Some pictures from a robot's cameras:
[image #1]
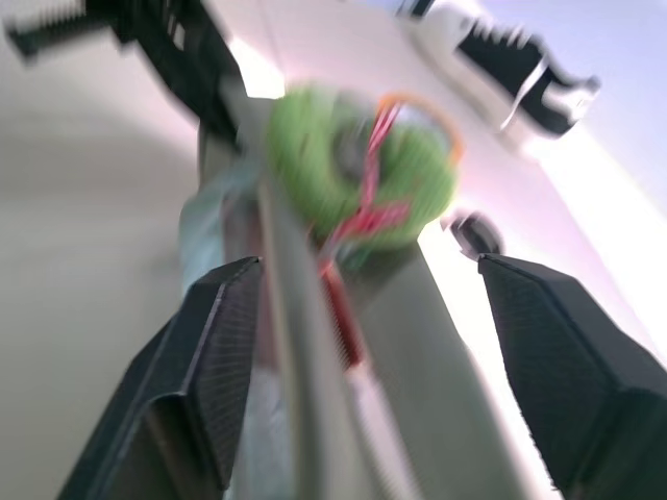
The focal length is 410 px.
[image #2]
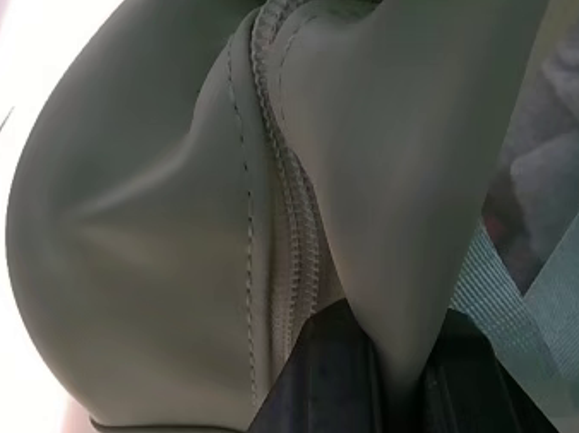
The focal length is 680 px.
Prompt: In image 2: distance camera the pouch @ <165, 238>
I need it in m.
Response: 0.105 meters

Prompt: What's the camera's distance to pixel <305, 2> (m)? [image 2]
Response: 0.101 meters

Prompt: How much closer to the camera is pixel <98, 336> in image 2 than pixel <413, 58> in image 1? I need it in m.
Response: 0.482 meters

